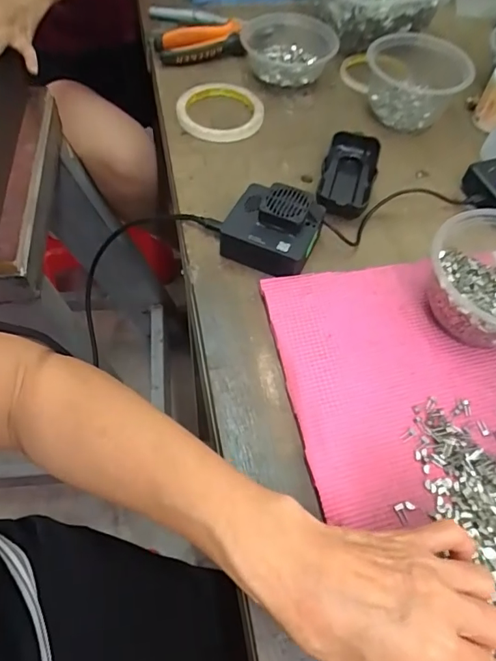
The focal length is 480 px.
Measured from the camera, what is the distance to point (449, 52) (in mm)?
536

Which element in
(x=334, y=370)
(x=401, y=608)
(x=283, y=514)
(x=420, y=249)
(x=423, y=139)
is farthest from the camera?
(x=423, y=139)

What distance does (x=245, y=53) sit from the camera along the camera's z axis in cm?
60.3

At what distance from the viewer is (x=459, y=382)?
14.71 inches

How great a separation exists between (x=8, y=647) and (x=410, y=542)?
27.9 centimetres

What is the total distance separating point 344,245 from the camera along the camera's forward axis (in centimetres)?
45.6

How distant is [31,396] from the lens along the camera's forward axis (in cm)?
28.3

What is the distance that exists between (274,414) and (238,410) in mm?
28

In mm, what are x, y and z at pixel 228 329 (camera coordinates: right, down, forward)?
(-16, -1, 401)

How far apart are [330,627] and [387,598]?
0.099ft

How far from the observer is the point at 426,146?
0.539m

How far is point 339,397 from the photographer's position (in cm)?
36.4

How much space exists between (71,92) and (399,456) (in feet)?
2.362

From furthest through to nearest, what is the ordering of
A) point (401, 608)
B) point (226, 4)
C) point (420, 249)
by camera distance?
point (226, 4), point (420, 249), point (401, 608)

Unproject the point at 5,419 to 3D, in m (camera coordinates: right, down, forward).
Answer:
(-0.147, 0.054, 0.286)

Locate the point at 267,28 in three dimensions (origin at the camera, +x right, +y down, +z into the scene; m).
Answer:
(0.024, -0.372, 0.593)

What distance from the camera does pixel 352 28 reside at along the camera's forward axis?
0.601 m

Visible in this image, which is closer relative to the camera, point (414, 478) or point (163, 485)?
point (163, 485)

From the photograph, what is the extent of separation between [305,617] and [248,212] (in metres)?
0.315

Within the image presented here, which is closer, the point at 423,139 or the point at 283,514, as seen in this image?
the point at 283,514

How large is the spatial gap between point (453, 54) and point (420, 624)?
0.565 m

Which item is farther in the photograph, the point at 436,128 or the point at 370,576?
the point at 436,128

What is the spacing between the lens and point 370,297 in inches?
16.28
